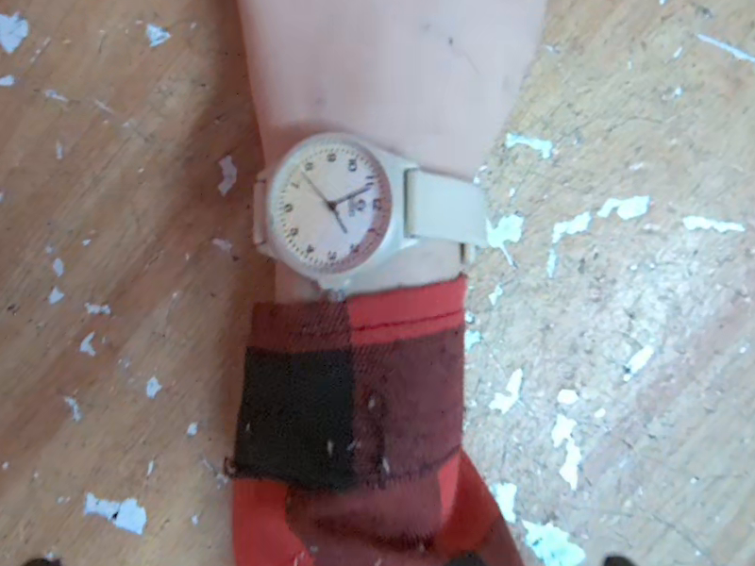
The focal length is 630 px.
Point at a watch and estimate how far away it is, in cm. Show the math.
Pixel: (349, 203)
Edges: (339, 291), (394, 155)
Size in the image = √((394 - 339)² + (291 - 155)²) = 147 px
Real size ≈ 3.1 cm
Distance = focal length × real size / size in the image = 630 × 3.1 / 147 = 13.3 cm
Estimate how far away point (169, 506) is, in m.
0.193
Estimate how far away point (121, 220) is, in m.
0.190
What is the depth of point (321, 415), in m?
0.145
